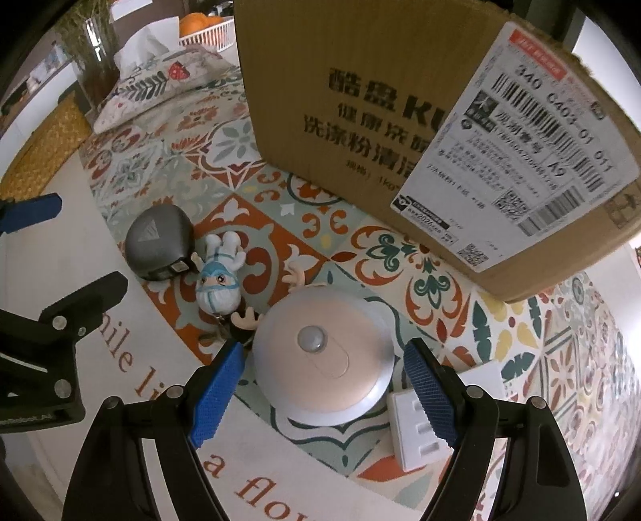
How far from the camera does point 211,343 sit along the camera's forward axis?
0.135 meters

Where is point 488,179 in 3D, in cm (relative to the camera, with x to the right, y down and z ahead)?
(7.3, -4.3, 8.6)

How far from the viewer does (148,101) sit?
21.6 centimetres

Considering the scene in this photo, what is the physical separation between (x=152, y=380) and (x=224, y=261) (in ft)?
0.311

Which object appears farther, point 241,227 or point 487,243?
point 241,227

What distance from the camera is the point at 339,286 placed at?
15.2 cm

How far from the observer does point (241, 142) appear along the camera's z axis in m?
0.199

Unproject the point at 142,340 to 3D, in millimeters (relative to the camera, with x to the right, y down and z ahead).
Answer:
(-125, 44, 132)

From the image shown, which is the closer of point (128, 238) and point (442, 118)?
point (442, 118)

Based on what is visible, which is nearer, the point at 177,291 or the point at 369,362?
the point at 369,362

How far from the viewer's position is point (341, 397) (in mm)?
101

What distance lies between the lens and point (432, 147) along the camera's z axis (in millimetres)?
93

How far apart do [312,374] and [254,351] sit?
0.109 ft

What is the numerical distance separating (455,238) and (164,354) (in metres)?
0.194

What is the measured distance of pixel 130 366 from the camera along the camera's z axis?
4.88 inches

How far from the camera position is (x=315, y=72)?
9.2 cm

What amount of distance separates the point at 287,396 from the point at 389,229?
4.94 inches

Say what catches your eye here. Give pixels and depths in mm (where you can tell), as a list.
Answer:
- round pinkish sensor light (323,358): 103 mm
- white power strip (415,434): 105 mm
- open cardboard box (401,116): 89 mm
- small white-suited figurine (220,281): 124 mm
- glass vase (96,60)
- grey teardrop-shaped case (157,246): 127 mm
